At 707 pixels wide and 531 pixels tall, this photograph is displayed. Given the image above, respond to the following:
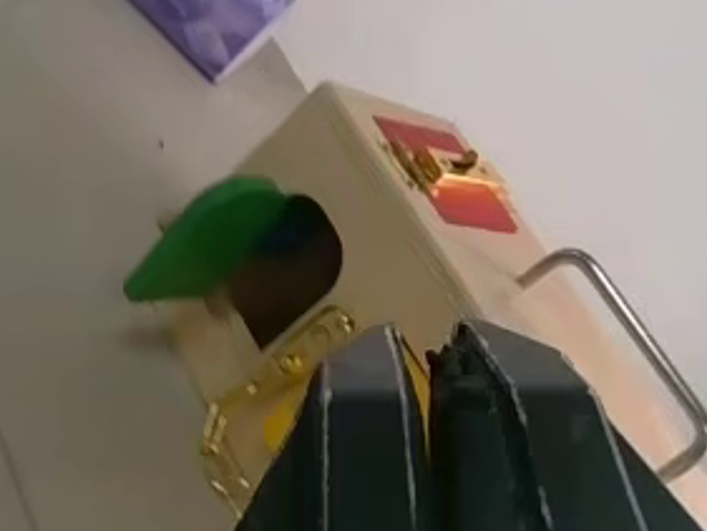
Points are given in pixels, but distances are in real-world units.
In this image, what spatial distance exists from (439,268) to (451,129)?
4.67 inches

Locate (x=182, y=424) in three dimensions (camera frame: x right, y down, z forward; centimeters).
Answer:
(-6.6, 6.2, 38.1)

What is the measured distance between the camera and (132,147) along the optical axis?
49.8 centimetres

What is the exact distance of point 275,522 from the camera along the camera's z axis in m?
0.067

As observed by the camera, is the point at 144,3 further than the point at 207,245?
Yes

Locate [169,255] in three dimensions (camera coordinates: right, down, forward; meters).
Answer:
(-0.064, -0.003, 0.342)

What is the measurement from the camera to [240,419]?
358 millimetres

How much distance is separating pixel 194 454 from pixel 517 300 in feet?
0.440

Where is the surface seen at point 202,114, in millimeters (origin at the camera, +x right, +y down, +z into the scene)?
(-91, -90, 589)

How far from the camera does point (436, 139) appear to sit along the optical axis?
40.6 cm

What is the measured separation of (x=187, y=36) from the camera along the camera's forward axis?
56.0cm

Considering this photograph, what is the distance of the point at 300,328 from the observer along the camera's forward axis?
0.353 meters

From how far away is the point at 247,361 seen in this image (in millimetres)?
365

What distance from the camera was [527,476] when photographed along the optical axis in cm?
6.7

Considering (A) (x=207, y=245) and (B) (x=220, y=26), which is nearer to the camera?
(A) (x=207, y=245)

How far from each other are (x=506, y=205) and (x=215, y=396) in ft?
0.476

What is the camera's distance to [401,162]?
14.20 inches

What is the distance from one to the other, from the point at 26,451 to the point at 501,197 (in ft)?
0.707
